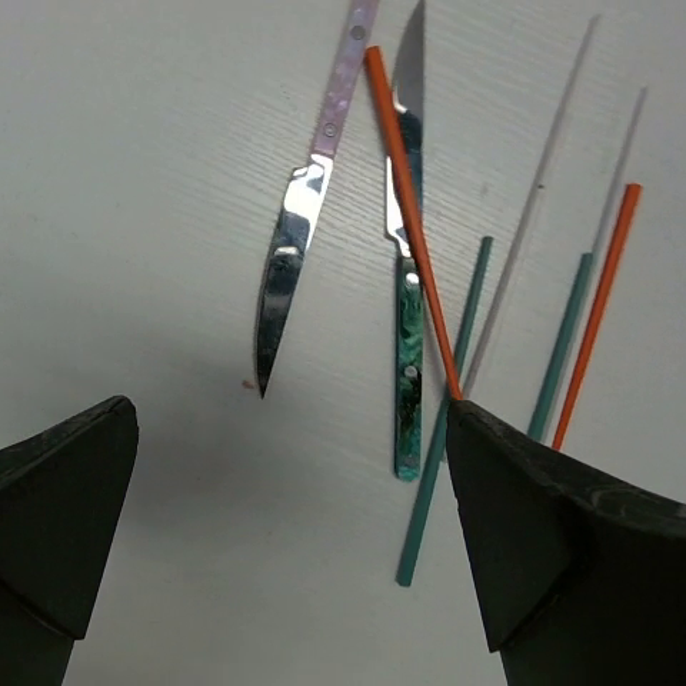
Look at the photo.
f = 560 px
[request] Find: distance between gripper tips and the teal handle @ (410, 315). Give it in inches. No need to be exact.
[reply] roughly 6 in
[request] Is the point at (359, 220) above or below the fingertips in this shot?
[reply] In the shot, the point at (359, 220) is above the fingertips.
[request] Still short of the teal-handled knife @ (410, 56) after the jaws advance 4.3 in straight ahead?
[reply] Yes
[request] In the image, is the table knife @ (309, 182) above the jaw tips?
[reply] Yes.
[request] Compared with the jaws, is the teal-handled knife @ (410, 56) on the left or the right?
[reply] My answer: right.
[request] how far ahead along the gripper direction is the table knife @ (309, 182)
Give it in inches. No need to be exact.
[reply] Roughly 6 in.
